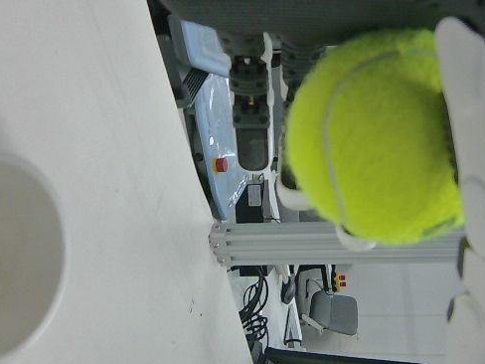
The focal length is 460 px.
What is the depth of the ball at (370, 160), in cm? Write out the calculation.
Physical span ≈ 4.7 cm
Edge pixels: (351, 39), (383, 242)
Span in the image = √((383 − 351)² + (242 − 39)²) = 206 px
Depth = focal length × physical span / span in the image = 460 × 4.7 / 206 = 10.5 cm
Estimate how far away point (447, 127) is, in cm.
9.7
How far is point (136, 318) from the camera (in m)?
0.487
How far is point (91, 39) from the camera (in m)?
0.431
